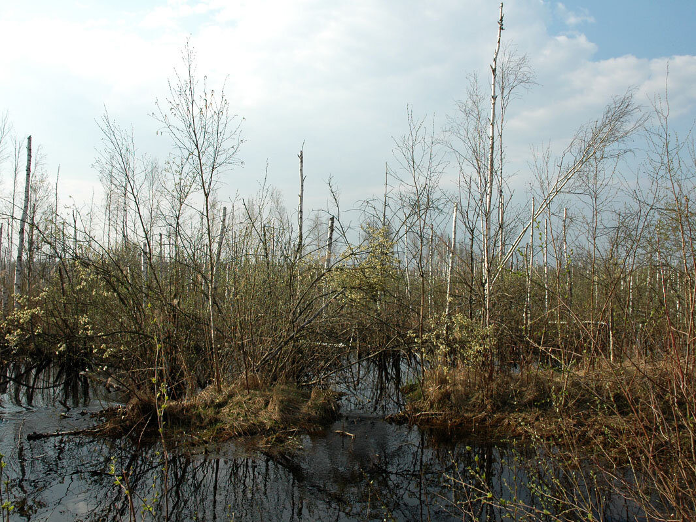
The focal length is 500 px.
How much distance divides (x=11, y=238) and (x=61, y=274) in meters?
18.8

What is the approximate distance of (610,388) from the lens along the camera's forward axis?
6.75 meters

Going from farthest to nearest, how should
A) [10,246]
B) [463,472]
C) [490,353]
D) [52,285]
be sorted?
[10,246] → [52,285] → [490,353] → [463,472]

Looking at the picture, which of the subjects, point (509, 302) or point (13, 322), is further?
point (13, 322)

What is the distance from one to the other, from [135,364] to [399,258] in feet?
15.5

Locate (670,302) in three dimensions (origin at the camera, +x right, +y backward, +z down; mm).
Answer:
(6766, -10595, 882)

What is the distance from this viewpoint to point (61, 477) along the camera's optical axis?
206 inches

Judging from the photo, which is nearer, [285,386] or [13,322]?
[285,386]

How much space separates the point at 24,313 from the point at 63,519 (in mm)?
4660

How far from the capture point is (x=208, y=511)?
15.1 ft

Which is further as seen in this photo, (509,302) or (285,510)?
(509,302)

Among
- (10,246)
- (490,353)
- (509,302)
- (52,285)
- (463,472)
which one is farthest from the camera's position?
(10,246)

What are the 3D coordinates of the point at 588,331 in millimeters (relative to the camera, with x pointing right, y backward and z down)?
(1657, -3482, 489)

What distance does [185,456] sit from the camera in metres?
6.06

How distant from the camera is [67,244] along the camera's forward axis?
741 centimetres

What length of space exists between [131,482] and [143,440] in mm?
1475

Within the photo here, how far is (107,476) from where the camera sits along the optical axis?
534 cm

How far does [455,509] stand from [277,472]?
2.06 metres

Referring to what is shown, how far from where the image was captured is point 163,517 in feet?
14.5

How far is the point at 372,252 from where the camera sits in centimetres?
832

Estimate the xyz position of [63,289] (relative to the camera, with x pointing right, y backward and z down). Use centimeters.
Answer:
(-562, -990, 57)

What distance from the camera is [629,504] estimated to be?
15.1 ft

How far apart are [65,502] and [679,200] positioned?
5.47 metres
